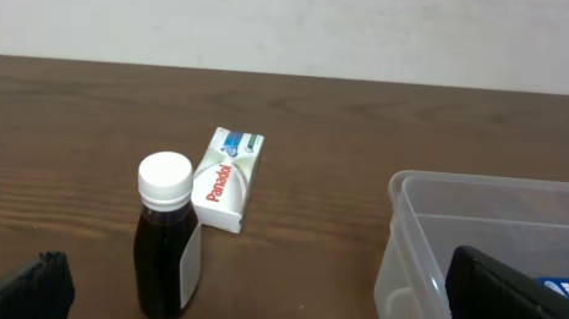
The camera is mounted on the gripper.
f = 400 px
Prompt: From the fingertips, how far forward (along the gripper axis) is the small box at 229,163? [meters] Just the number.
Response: 0.245

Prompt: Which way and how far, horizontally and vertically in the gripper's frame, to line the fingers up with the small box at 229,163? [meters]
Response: 0.019 left and 0.117 down

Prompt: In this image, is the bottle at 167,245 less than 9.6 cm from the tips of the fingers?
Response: nope

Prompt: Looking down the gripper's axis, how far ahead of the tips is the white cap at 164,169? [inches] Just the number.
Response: 4.5

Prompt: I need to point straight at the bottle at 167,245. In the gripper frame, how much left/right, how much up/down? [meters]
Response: 0.046 left and 0.085 down

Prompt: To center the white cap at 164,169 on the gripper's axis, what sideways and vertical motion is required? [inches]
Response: 1.8 left and 1.7 down

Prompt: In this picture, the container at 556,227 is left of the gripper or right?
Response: right

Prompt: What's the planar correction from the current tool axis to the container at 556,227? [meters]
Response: 0.207 right and 0.105 down

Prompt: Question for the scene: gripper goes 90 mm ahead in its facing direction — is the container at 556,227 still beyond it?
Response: yep

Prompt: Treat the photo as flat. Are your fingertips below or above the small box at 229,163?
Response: below

